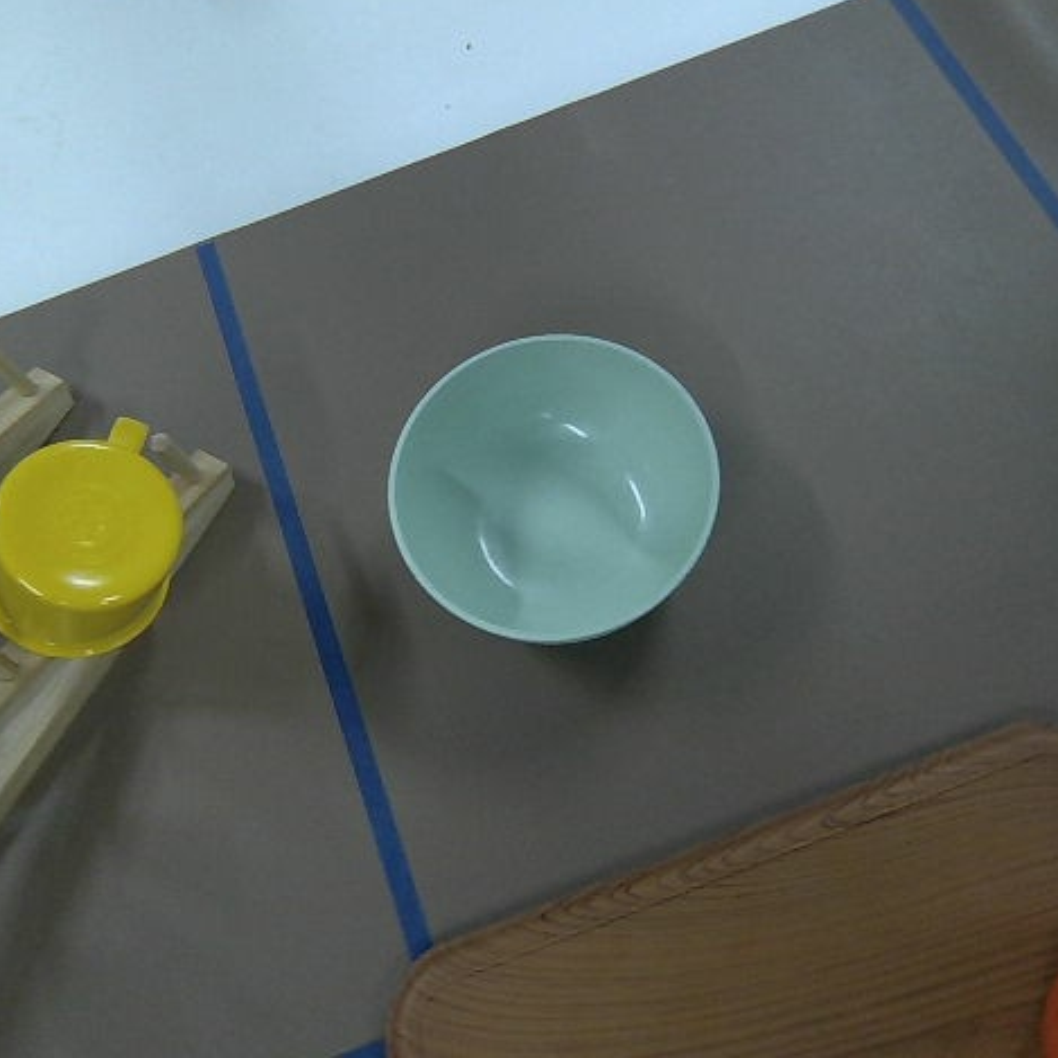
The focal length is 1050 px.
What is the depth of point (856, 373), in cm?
49.3
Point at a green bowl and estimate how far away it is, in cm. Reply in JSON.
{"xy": [556, 470], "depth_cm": 47.7}
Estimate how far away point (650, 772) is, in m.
0.433
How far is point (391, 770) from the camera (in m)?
0.444
